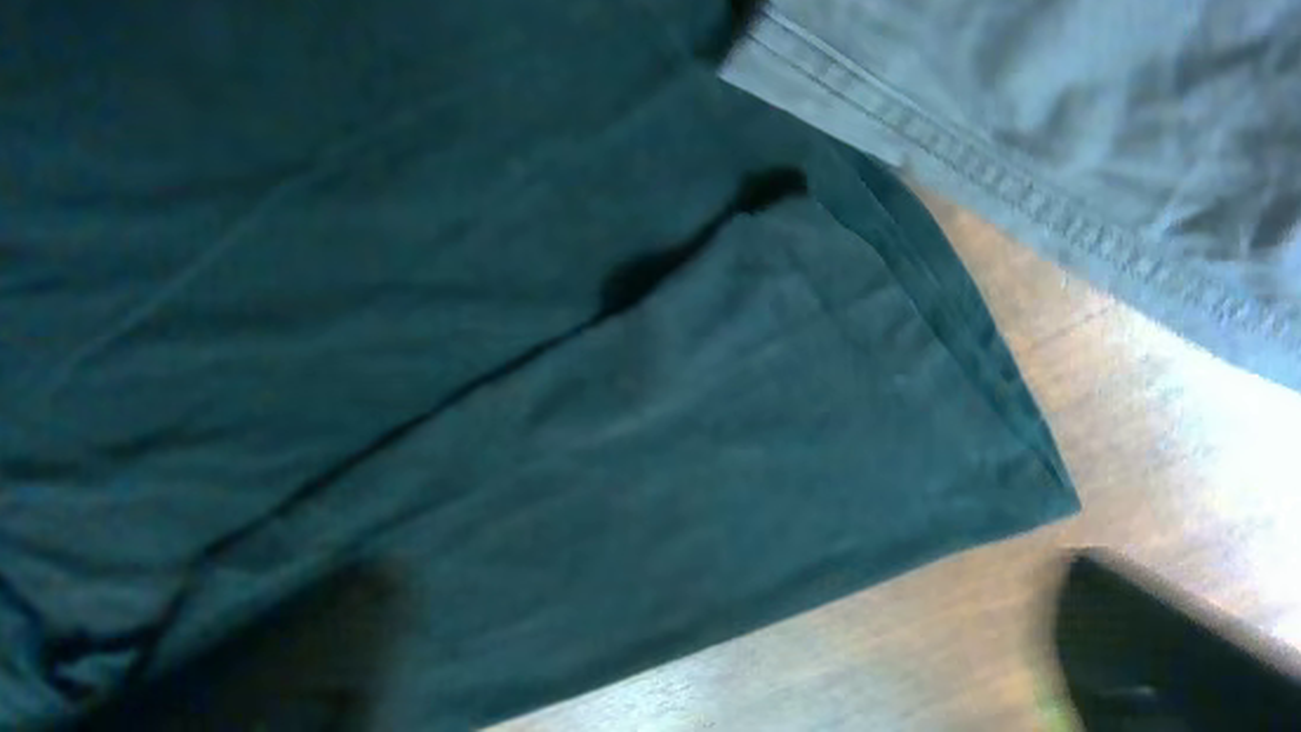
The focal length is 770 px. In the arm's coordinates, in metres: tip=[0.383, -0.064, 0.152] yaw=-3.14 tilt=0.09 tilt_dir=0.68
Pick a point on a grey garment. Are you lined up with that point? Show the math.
Grey garment: at (1163, 64)
Going straight down, the gripper lands at: (764, 182)
Offset right in the image ≈ 0.103 m
Offset up in the image ≈ 0.039 m
Image right, in the arm's axes = (cos(yaw), sin(yaw)) = (cos(-3.14), sin(-3.14)) = (-1.000, -0.002)
Image up, in the arm's axes = (-sin(yaw), cos(yaw)) = (0.002, -1.000)
Move = offset right × image right + offset up × image up = 0.103 × (-1.000, -0.002) + 0.039 × (0.002, -1.000) = (-0.103, -0.039) m
New position = tip + move = (0.383, -0.064) + (-0.103, -0.039) = (0.280, -0.103) m
Length of the move = √((-0.103)² + (-0.039)²) = 0.110 m
Lined up (within 0.02 m)? 0.110 ≥ 0.02, so no
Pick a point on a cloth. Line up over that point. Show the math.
Cloth: at (483, 330)
Going straight down, the gripper lands at: (764, 182)
Offset right in the image ≈ -0.096 m
Offset up in the image ≈ -0.057 m
Image right, in the arm's axes = (cos(yaw), sin(yaw)) = (cos(-3.14), sin(-3.14)) = (-1.000, -0.002)
Image up, in the arm's axes = (-sin(yaw), cos(yaw)) = (0.002, -1.000)
Move = offset right × image right + offset up × image up = -0.096 × (-1.000, -0.002) + (-0.057) × (0.002, -1.000) = (0.096, 0.057) m
New position = tip + move = (0.383, -0.064) + (0.096, 0.057) = (0.479, -0.007) m
Length of the move = √(0.096² + 0.057²) = 0.112 m
Already lined up (within 0.02 m)? 0.112 ≥ 0.02, so no
